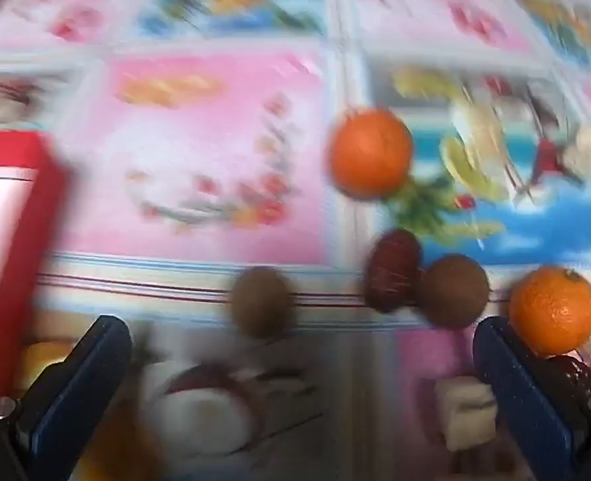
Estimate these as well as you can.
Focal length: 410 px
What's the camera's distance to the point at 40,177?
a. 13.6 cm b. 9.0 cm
a.
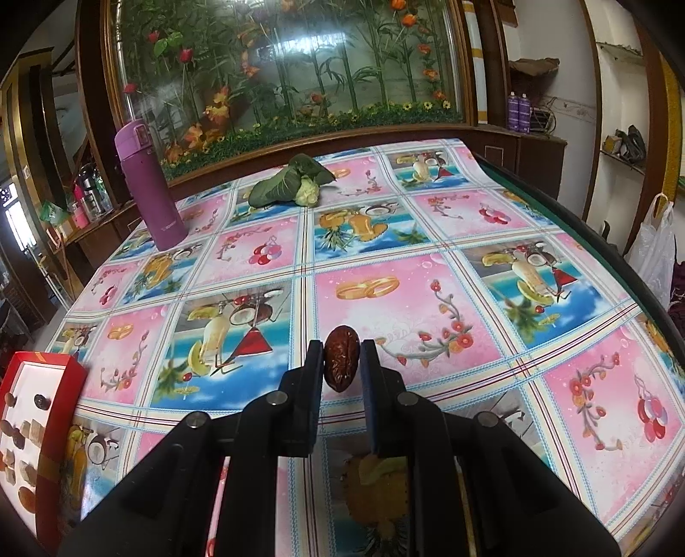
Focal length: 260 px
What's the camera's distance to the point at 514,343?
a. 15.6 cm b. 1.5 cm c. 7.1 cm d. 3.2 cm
a.
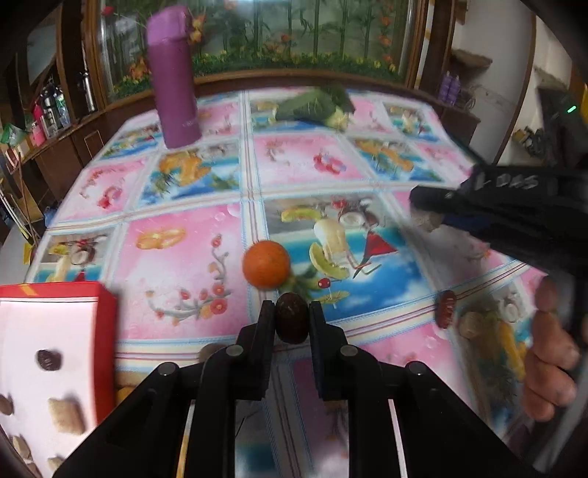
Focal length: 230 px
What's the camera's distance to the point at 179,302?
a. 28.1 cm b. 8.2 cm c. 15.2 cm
c.
